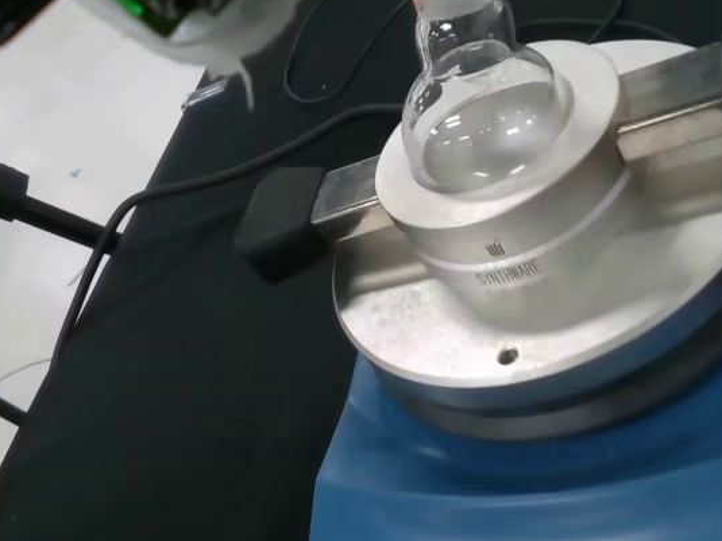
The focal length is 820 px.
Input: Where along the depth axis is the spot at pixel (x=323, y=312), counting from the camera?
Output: 427 millimetres, roughly.
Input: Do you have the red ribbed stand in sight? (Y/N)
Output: N
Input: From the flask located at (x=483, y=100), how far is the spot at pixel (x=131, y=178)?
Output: Estimated: 2197 millimetres.
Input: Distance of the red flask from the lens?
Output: I don't see any red flask in this image.
